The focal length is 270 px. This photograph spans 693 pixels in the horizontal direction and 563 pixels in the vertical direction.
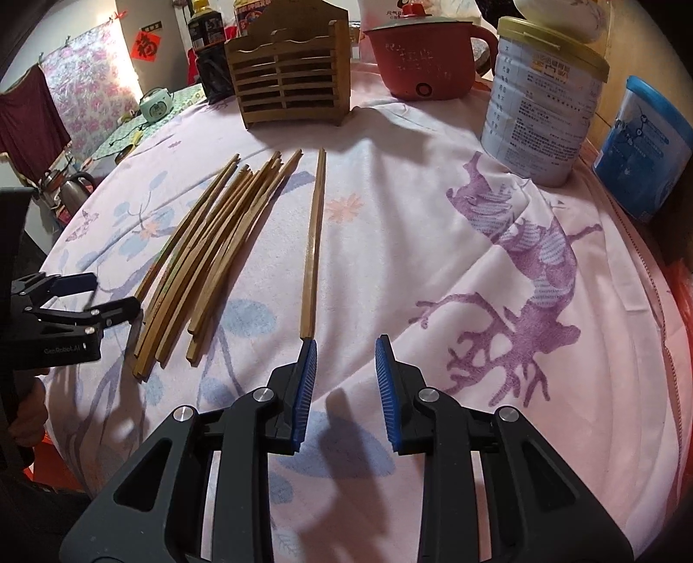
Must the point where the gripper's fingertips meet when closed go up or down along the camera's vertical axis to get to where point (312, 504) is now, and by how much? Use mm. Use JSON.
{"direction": "down", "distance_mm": 75}

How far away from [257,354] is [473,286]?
0.462 feet

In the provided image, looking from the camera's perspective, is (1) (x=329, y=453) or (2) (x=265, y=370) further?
(2) (x=265, y=370)

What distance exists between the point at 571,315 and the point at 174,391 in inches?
10.42

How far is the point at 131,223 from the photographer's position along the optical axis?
0.742 feet

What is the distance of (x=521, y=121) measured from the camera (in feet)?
0.624

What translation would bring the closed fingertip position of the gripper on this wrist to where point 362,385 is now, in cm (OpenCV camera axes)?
(0.7, 2.0, 0.2)

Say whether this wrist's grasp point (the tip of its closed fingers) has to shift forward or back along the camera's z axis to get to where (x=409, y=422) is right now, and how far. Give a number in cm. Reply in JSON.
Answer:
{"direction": "back", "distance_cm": 6.4}

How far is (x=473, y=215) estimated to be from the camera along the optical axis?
0.646ft

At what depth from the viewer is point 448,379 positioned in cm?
13.0

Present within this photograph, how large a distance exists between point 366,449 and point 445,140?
30.4 centimetres

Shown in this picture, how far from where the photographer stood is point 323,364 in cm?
14.0

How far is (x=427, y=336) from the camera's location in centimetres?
14.3

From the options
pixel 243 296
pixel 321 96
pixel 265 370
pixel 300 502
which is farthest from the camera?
pixel 321 96

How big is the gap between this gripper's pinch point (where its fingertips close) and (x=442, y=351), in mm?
52

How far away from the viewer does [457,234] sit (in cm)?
18.7

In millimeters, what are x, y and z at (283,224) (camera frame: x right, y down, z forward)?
(-50, -41, 202)

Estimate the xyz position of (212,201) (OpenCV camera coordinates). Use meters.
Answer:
(-0.132, -0.074, 0.229)

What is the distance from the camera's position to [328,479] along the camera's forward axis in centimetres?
10.3

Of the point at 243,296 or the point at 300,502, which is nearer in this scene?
the point at 300,502

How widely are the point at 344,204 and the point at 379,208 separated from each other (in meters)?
0.028

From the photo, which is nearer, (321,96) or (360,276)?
(360,276)

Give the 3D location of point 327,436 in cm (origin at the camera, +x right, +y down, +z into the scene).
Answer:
(-1.0, 8.0, 11.6)

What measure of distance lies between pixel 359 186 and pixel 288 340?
0.463 feet

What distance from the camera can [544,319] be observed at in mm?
139

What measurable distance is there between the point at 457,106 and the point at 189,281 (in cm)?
40.0

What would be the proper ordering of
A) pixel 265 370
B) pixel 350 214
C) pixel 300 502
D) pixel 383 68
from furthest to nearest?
pixel 383 68 > pixel 350 214 > pixel 265 370 > pixel 300 502
